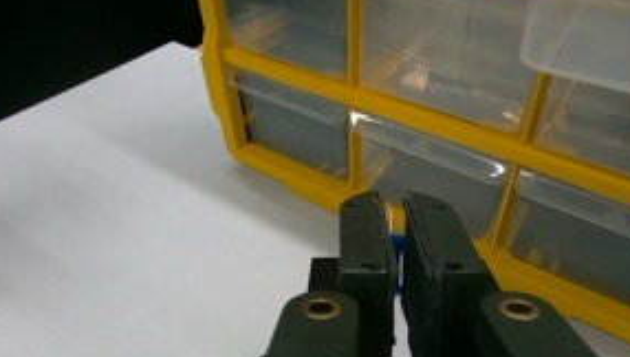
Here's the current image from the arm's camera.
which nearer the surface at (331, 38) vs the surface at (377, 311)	surface at (377, 311)
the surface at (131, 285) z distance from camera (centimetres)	36.4
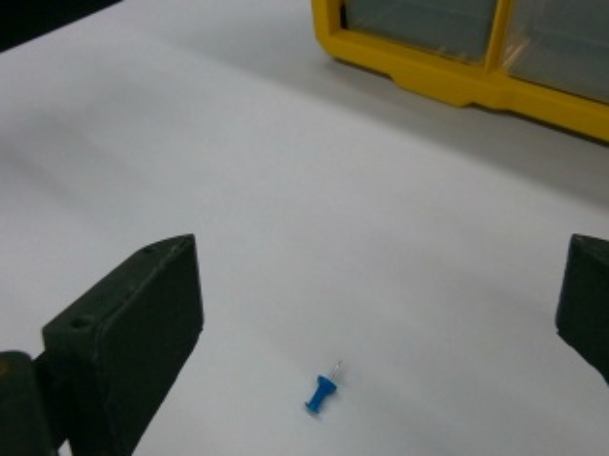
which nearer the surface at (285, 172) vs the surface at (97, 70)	surface at (285, 172)
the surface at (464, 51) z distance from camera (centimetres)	26.2
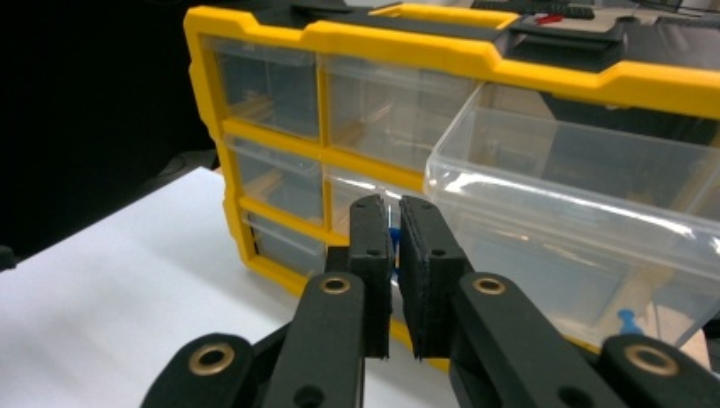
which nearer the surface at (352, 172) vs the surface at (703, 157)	surface at (703, 157)
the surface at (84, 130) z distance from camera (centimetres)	122.2
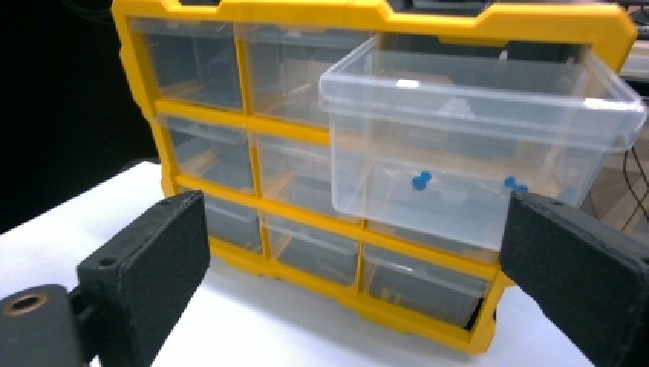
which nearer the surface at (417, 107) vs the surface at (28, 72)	surface at (417, 107)
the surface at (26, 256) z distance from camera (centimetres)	45.9
